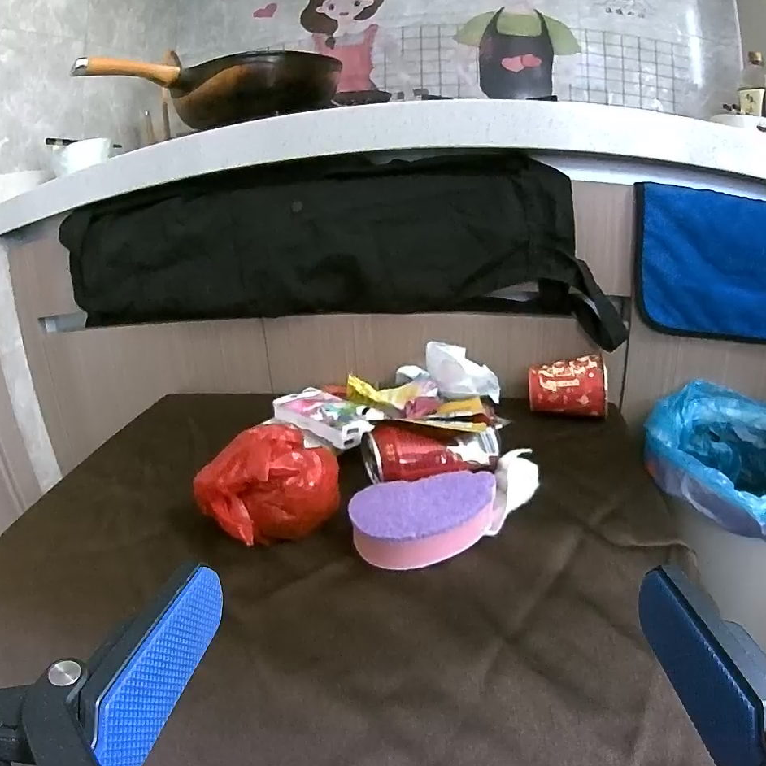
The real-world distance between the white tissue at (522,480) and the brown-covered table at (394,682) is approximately 191 millimeters.
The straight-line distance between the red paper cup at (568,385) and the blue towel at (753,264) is 271 millimeters.
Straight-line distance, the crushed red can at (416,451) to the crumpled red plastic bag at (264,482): 120 millimeters.
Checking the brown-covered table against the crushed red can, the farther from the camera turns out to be the crushed red can.
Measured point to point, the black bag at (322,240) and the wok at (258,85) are 387 millimeters apart.
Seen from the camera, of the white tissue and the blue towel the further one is the blue towel.
